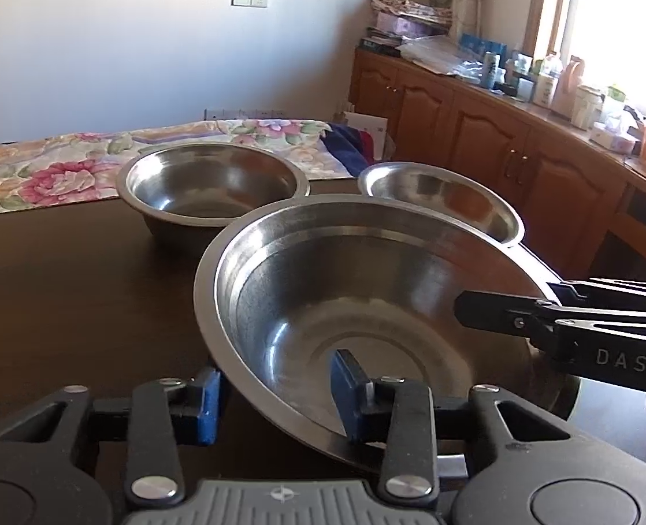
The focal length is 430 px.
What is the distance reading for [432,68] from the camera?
1.59 meters

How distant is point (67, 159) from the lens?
3.148 ft

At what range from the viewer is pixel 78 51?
1.48 meters

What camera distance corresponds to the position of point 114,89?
5.422 ft

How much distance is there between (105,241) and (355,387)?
232 mm

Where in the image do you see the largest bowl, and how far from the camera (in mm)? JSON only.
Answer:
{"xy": [339, 299], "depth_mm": 226}

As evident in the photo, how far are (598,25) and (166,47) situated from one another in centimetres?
190.1

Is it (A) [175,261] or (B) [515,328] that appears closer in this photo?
(B) [515,328]

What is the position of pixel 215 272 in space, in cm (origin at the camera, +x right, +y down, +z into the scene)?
(-4.3, 0.4, 16.7)

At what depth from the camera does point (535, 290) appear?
7.63 inches

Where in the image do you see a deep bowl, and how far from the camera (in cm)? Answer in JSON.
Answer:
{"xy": [218, 186], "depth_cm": 31.2}

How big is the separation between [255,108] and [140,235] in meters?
1.90

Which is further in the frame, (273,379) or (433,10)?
(433,10)

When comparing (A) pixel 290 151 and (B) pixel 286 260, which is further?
(A) pixel 290 151

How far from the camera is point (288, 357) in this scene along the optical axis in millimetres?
197

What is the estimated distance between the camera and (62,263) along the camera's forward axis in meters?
0.24

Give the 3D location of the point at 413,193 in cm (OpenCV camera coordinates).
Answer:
(7.5, -5.7, 34.9)

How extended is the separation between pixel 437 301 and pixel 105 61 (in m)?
1.91

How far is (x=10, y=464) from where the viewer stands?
0.174ft
